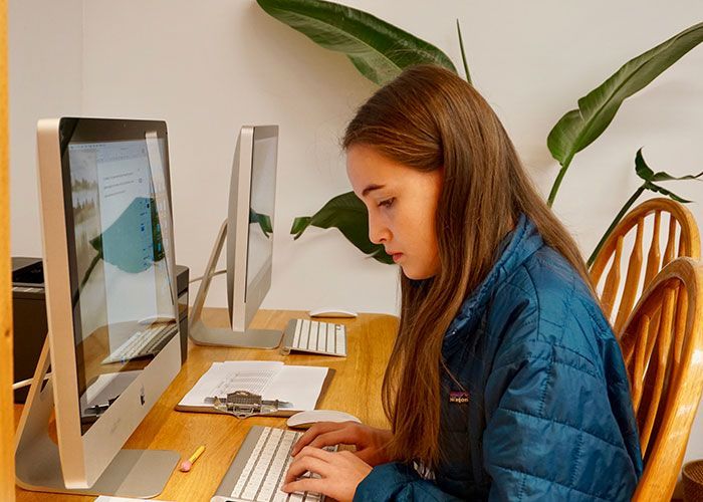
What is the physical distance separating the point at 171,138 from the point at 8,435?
2085 mm

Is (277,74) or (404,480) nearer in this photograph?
(404,480)

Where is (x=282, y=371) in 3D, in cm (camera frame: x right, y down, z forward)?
(-14, 24, 159)

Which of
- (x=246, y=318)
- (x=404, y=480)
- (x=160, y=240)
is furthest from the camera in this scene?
(x=246, y=318)

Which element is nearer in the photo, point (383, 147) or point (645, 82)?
point (383, 147)

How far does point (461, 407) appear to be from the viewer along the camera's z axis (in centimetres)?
105

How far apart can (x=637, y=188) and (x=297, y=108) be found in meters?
1.11

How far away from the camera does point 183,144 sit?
8.43ft

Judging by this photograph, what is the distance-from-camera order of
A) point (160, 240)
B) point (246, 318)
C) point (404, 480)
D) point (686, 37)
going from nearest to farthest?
1. point (404, 480)
2. point (160, 240)
3. point (246, 318)
4. point (686, 37)

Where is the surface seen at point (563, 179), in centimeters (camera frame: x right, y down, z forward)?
(68, -23, 255)

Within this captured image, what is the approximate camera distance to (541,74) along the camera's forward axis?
98.3 inches

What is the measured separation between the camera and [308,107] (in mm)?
2533

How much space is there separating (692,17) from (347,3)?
3.49ft

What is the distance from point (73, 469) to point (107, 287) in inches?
8.3

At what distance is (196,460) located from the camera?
1.15m

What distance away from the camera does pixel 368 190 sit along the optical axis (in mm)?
1063

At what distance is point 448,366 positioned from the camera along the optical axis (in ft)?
3.45

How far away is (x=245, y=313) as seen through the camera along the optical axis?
1519 millimetres

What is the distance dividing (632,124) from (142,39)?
1.57m

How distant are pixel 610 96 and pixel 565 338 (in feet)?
5.15

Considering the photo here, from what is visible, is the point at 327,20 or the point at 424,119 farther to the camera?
the point at 327,20

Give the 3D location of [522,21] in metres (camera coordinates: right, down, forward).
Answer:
(0.53, -0.71, 2.48)

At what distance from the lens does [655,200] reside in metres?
1.56
